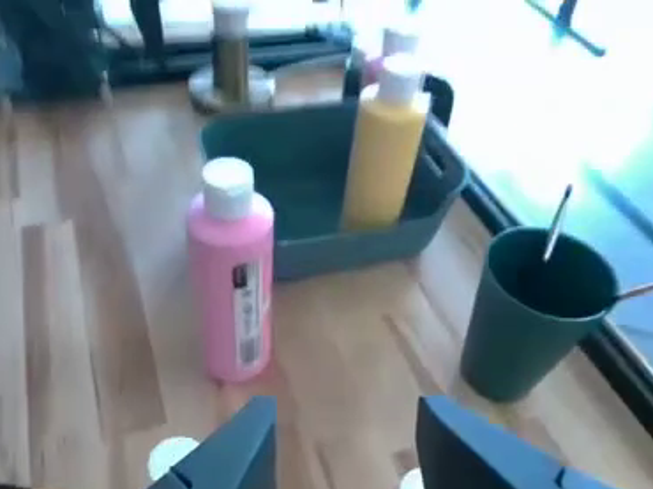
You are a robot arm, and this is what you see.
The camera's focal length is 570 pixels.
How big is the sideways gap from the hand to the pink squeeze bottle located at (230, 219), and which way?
0.049 m left
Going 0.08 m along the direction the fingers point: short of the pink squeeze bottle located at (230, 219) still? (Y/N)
Y
